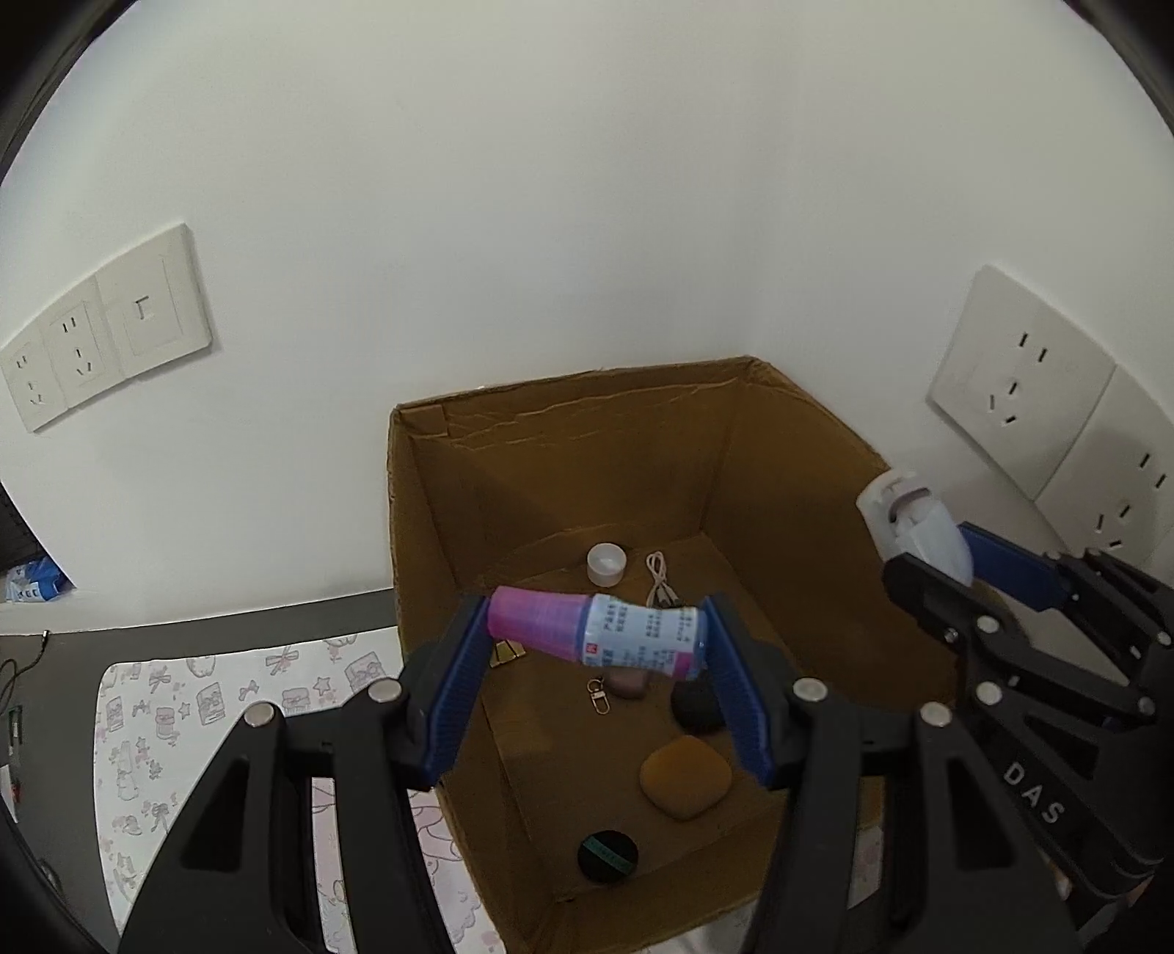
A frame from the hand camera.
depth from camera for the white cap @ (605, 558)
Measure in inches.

It's roughly 16.1 inches from the lens.

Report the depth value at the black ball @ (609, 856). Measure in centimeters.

It's roughly 23.3 centimeters from the lens.

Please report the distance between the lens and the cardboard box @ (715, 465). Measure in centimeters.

Roughly 41.0 centimeters.

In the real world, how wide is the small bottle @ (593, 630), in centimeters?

Somewhere near 1.8 centimeters.

